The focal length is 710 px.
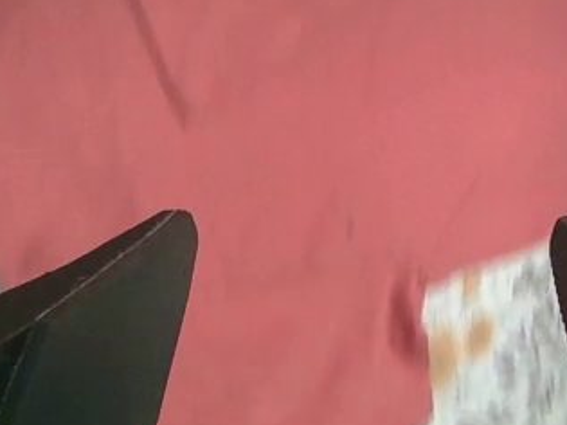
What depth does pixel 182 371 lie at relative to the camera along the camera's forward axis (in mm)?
337

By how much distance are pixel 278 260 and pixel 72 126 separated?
0.402ft

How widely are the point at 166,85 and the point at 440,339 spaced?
23.8cm

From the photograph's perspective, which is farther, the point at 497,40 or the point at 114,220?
the point at 497,40

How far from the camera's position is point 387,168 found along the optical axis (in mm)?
399

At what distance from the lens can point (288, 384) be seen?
37.4 centimetres

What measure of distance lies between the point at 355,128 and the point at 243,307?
0.364 ft

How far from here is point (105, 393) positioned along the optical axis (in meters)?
0.11

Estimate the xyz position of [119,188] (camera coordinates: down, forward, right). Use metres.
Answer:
(-0.011, 0.311, -0.069)

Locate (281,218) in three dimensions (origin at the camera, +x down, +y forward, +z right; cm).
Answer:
(0.3, 36.3, 0.0)

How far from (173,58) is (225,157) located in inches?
2.09

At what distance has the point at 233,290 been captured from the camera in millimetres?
351

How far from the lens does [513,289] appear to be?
0.48m

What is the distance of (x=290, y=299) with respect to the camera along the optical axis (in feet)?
1.22

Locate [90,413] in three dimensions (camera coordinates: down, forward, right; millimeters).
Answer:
(28, 105, -26)

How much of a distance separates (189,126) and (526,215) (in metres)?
0.26

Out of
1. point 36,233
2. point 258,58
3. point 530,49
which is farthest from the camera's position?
point 530,49

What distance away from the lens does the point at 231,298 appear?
35.0 cm

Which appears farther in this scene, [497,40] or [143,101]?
[497,40]

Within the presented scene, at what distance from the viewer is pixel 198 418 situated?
1.127 ft

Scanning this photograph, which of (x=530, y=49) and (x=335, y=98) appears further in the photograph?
(x=530, y=49)

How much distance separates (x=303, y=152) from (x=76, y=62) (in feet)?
0.40

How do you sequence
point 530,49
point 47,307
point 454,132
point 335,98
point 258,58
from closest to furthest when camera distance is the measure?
point 47,307 < point 258,58 < point 335,98 < point 454,132 < point 530,49
